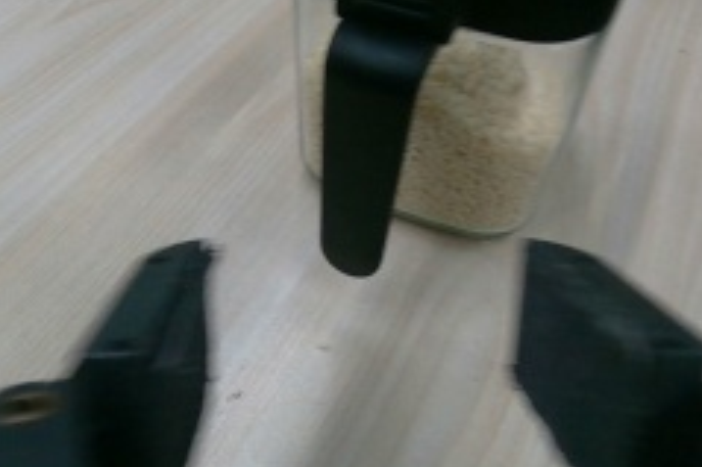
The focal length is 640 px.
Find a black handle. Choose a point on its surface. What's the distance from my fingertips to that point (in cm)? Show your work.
Where the fingertips would meet: pixel (368, 283), depth ~ 11.4 cm
Black handle: pixel (377, 57), depth ~ 11.6 cm
Forward = object depth - fingertip depth = 11.6 - 11.4 = 0.2 cm
Right of the fingertips ~ 0.2 cm
Down from the fingertips ~ -4.1 cm
Distance = sqrt(forward**2 + right**2 + down**2) = sqrt(0.2**2 + 0.2**2 + (-4.1)**2) = 4.1 cm
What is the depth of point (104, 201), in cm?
19.3
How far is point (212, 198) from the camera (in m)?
0.193
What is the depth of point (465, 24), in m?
0.123
